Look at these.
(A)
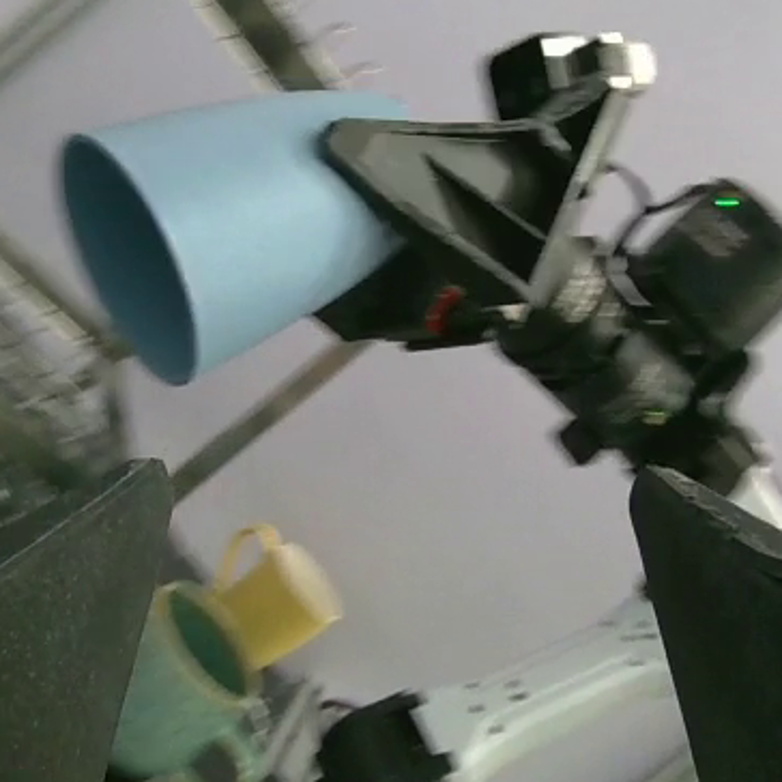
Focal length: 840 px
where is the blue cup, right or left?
left
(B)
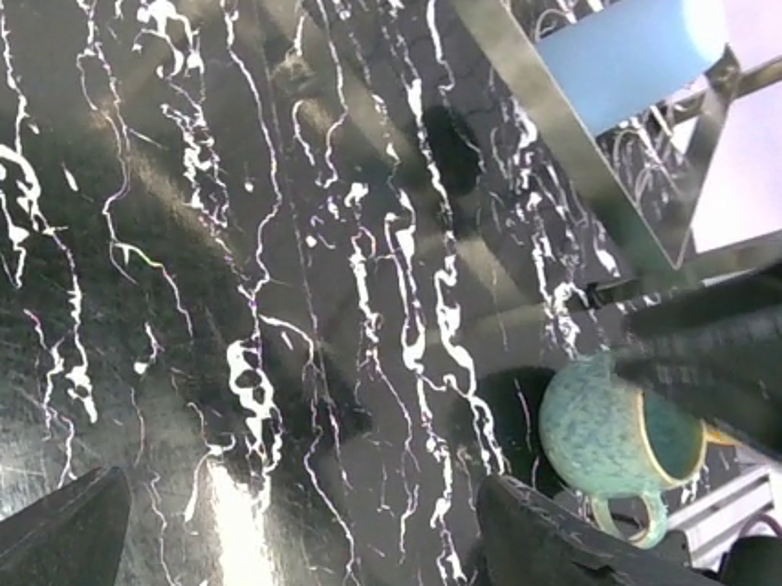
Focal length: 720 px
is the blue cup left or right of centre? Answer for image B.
right
